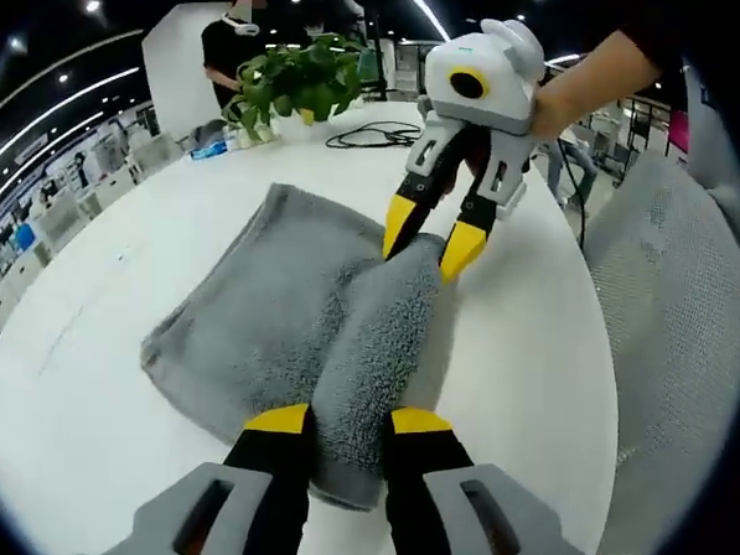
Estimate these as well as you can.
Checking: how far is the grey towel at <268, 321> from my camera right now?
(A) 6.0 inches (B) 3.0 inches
(A) 6.0 inches
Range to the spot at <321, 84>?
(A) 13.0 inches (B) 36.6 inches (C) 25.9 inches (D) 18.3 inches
(D) 18.3 inches
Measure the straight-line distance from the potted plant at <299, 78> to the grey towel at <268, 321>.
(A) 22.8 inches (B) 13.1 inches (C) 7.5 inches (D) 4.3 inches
(A) 22.8 inches
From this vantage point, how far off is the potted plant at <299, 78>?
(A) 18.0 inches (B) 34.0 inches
(A) 18.0 inches
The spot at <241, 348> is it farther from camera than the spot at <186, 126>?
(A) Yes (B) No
(B) No
